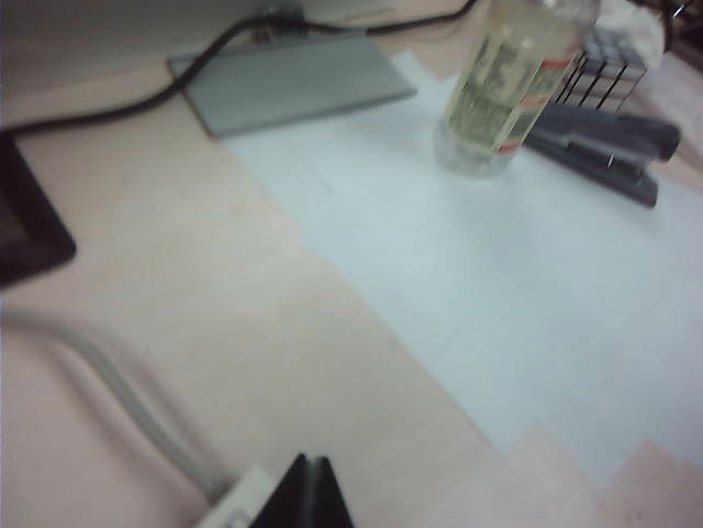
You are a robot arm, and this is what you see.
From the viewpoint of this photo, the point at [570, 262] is 0.35 meters away.
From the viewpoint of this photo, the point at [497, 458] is 0.26 meters away.
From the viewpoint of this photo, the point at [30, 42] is 0.32 meters away.
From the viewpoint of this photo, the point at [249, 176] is 0.34 meters away.
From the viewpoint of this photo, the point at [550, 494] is 0.26 meters away.
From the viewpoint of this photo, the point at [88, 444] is 0.23 meters away.
